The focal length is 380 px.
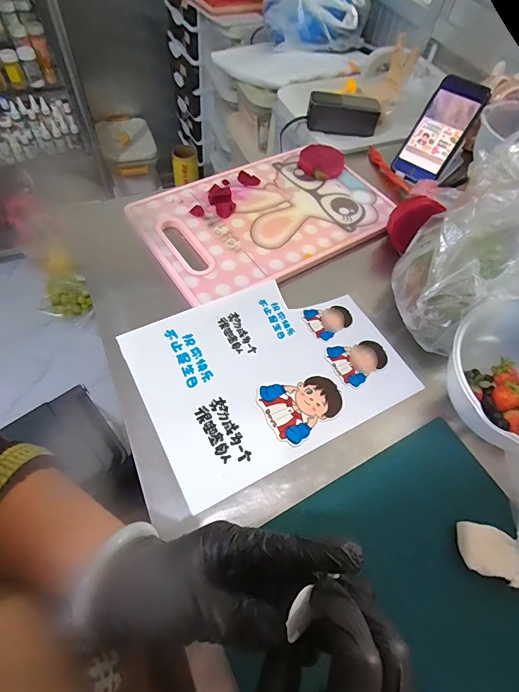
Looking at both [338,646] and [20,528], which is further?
[20,528]

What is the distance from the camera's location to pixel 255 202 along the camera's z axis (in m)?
0.562

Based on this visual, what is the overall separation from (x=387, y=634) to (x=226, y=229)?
470 millimetres

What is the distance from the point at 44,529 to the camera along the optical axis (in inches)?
11.65

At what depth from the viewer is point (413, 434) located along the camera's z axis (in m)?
0.398

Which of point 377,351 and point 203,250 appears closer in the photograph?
point 377,351

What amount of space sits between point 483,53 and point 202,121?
86.9 cm

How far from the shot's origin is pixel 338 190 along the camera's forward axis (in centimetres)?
59.3

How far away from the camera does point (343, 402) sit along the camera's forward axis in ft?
1.361

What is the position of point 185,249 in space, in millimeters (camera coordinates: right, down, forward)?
(-100, -130, 507)

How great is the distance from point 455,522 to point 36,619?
34.6 cm

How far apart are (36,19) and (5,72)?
0.179 meters

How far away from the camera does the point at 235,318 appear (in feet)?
1.493

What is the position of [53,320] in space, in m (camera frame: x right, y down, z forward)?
(-0.684, -0.085, 1.247)

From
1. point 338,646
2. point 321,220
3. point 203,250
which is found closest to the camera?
point 338,646

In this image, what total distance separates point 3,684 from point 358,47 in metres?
1.268

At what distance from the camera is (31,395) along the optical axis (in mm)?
1242

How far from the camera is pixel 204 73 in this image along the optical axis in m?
1.226

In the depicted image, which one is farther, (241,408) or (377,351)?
(377,351)

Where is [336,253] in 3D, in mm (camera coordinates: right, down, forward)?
(107, -129, 524)

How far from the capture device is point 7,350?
1.244 meters

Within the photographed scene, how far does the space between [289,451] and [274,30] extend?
0.998m

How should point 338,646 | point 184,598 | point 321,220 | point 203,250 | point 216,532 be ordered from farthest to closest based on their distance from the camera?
point 321,220 > point 203,250 > point 216,532 > point 184,598 > point 338,646
